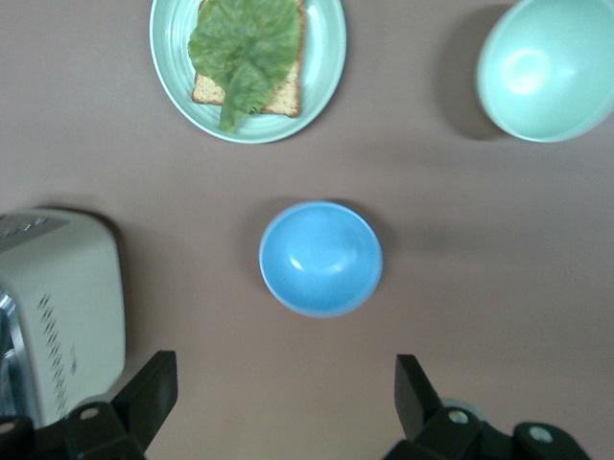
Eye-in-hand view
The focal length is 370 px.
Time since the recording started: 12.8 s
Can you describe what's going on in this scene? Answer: The camera looks down on a plain greyish-beige surface with a blue bowl near the middle and a larger mint green bowl at the upper right. A mint green plate at the top holds bread with a green leaf like lettuce on it, and a pale appliance that looks like a toaster sits at the left. Two black gripper fingers reach in from the bottom edge.
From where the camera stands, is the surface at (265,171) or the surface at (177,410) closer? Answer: the surface at (265,171)
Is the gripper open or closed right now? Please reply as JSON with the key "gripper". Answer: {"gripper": "open"}
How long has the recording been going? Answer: 12.8 seconds
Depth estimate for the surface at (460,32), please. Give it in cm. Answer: 39 centimetres
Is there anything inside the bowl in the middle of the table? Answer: No, the bowl in the middle is empty.
